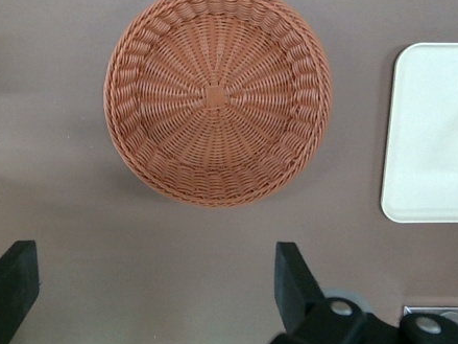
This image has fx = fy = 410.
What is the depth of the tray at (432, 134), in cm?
61.3
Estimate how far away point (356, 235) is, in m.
0.62
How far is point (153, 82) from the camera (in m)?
0.56
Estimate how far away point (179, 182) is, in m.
0.56
